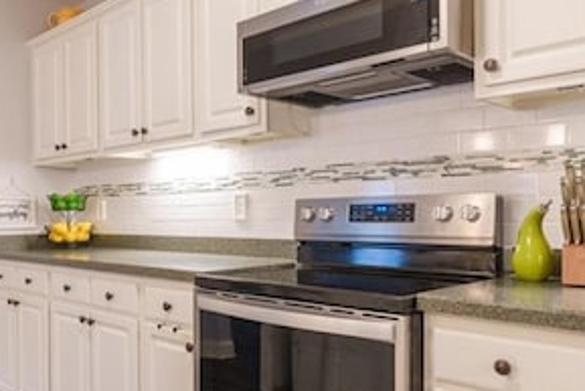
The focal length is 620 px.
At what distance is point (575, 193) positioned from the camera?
1.78m

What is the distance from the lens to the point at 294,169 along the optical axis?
2.68 meters

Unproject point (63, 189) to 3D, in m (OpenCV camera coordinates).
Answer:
(-1.48, -0.04, 3.82)

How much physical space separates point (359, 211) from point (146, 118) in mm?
1138

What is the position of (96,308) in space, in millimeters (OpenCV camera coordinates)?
(-850, 490, 2562)

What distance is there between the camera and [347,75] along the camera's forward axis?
207cm

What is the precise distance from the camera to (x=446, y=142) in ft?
7.41

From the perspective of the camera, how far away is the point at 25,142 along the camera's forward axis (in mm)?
3640

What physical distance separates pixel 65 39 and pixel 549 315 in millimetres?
2865

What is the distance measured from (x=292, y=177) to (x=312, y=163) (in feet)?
0.40

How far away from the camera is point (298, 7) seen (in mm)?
2092

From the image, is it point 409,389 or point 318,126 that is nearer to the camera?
point 409,389

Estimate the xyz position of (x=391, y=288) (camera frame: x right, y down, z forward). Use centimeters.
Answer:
(26, 26, 176)

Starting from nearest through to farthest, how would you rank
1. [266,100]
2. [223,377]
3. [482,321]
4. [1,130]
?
[482,321] < [223,377] < [266,100] < [1,130]

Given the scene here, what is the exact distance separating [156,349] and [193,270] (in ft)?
1.21

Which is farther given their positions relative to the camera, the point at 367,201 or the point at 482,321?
the point at 367,201

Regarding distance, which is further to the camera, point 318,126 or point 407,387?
point 318,126

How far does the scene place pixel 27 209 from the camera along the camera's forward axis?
3634 millimetres

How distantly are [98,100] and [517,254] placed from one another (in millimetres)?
2150

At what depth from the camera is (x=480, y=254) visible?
2045mm

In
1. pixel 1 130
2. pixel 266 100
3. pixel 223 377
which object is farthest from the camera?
pixel 1 130

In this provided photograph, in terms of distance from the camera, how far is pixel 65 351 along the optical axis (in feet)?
8.98

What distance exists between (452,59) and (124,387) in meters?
1.69
